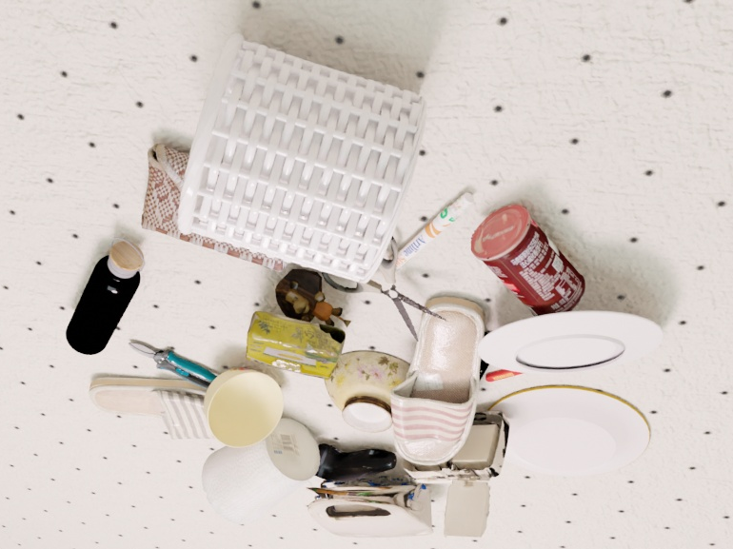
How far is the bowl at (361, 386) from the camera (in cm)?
122.2
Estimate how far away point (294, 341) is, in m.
1.099
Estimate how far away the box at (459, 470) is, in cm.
122.9
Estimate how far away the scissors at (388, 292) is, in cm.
103.5
